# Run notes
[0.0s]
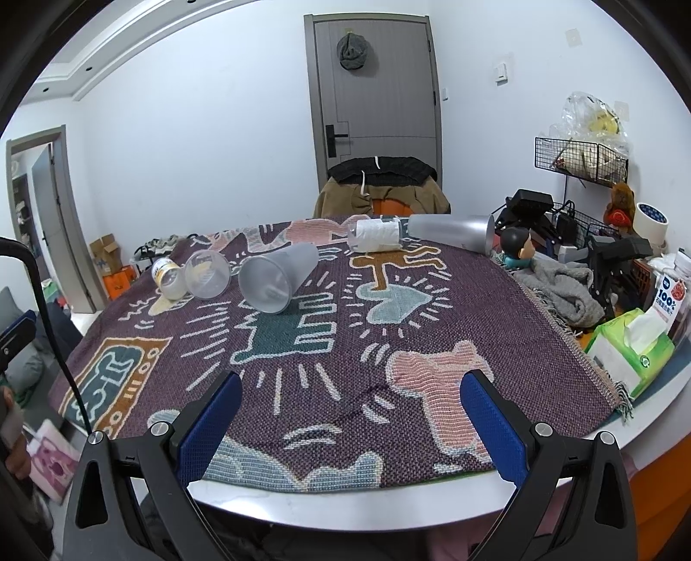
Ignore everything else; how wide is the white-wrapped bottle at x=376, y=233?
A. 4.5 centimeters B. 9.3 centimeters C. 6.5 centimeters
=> C. 6.5 centimeters
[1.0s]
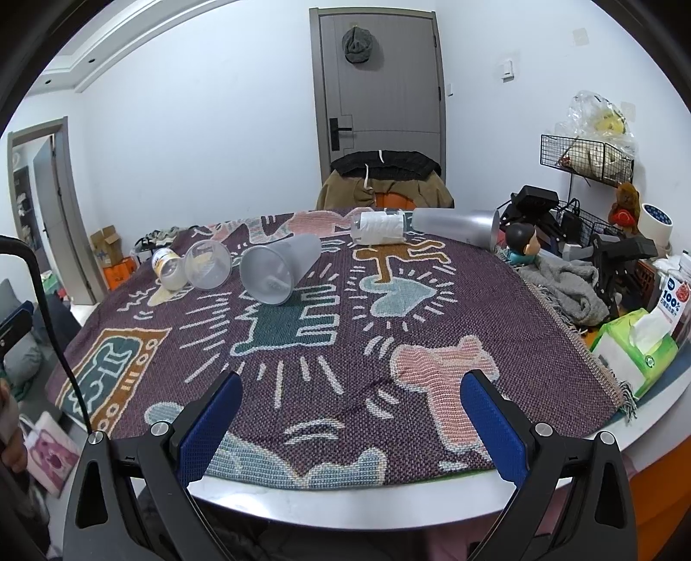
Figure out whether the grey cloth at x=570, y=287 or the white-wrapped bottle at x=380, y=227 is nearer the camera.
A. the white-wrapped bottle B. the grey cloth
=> B. the grey cloth
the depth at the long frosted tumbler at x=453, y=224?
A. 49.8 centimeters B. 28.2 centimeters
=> A. 49.8 centimeters
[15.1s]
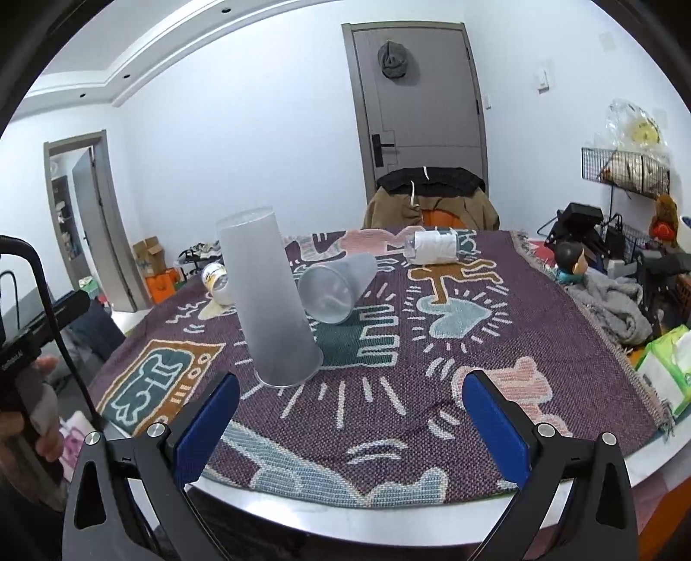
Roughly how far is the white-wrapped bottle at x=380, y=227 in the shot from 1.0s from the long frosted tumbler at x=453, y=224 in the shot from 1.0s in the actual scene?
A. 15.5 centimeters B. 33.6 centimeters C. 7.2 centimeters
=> A. 15.5 centimeters
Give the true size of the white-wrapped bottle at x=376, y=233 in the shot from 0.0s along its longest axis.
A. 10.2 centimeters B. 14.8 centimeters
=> A. 10.2 centimeters
